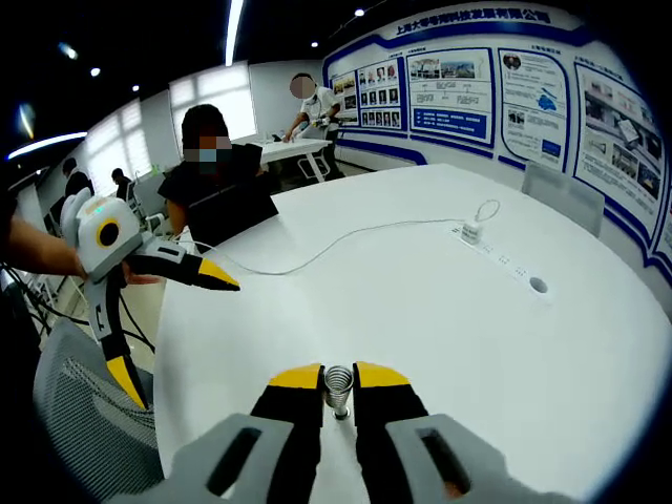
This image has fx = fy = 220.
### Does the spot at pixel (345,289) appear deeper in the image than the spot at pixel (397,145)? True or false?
False.

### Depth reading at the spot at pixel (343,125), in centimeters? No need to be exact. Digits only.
370

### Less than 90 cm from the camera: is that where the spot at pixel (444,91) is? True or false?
False.

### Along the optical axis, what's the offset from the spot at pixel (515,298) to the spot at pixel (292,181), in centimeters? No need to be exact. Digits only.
197

